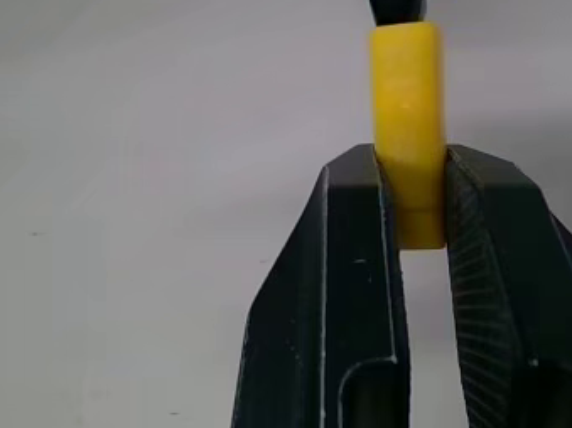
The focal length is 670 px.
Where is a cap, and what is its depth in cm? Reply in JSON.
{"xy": [405, 110], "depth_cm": 9.4}
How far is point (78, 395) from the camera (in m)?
0.164
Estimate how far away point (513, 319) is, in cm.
6.2
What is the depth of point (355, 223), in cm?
7.3
